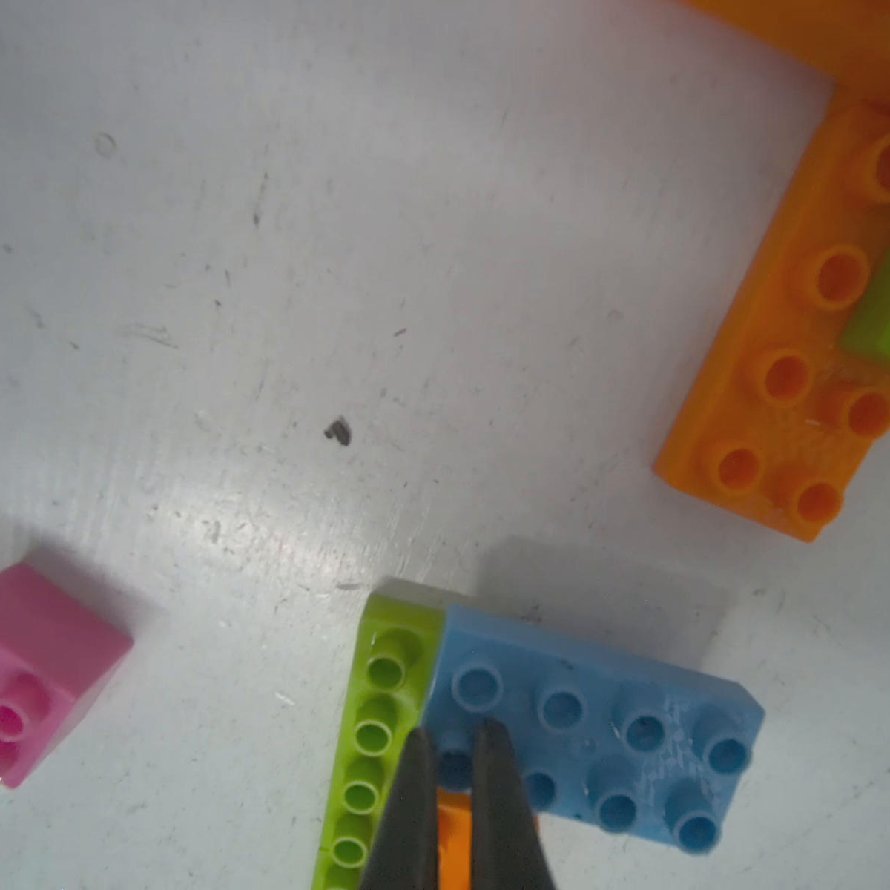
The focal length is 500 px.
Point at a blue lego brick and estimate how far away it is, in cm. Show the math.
Location: (633, 733)
Endpoints: (430, 691), (741, 773)
Size in pixels = √((741 − 430)² + (773 − 691)²) = 322 px
Physical size ≈ 5.9 cm
Distance from the camera = focal length × physical size ÷ size in pixels = 500 × 5.9 ÷ 322 = 9.2 cm
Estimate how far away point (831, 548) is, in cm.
10.6
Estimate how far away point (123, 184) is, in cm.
9.0
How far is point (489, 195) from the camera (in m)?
0.088
